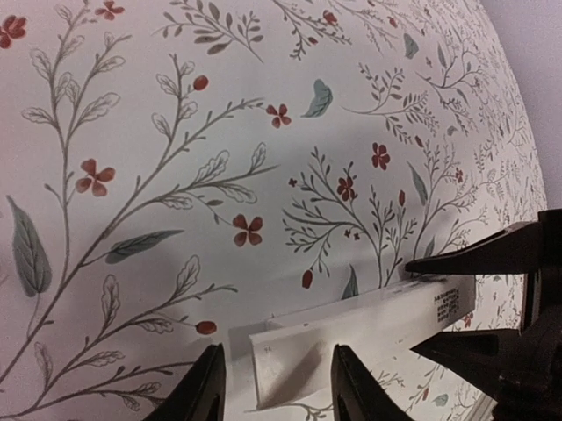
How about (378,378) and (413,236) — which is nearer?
(378,378)

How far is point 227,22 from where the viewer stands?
4.92 inches

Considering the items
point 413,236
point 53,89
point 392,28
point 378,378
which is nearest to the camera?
point 53,89

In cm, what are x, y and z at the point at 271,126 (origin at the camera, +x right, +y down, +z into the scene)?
(-0.3, -3.5, 13.1)

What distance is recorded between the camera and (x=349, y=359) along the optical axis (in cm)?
8.1

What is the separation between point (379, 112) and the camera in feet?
0.56

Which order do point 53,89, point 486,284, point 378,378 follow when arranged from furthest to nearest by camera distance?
point 486,284, point 378,378, point 53,89

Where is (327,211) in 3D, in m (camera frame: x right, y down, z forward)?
(0.023, 0.003, 0.141)

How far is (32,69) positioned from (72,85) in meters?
0.02

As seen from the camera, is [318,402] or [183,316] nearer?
[183,316]

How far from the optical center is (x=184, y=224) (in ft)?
0.35

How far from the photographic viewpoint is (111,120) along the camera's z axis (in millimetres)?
96

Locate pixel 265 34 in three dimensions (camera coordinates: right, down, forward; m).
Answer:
(-0.007, -0.087, 0.135)

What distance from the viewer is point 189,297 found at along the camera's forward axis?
0.10 metres

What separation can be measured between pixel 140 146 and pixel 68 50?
53 mm

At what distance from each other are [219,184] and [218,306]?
0.156ft

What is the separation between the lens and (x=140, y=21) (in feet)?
0.34

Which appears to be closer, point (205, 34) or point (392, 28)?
point (205, 34)

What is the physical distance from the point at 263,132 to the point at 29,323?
0.397 ft

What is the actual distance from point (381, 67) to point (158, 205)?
16.5 centimetres

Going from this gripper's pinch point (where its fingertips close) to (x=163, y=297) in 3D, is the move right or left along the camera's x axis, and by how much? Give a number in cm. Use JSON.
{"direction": "left", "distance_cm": 4.2}

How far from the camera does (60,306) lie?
0.08 m

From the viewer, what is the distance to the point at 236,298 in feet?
0.37

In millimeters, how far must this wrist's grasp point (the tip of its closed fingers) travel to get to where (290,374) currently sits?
8

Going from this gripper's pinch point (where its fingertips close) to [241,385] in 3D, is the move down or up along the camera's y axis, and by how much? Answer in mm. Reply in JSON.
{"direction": "down", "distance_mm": 22}

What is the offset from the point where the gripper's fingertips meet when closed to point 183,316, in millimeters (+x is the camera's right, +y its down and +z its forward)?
(-35, -12, 10)

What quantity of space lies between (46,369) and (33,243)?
4.6cm
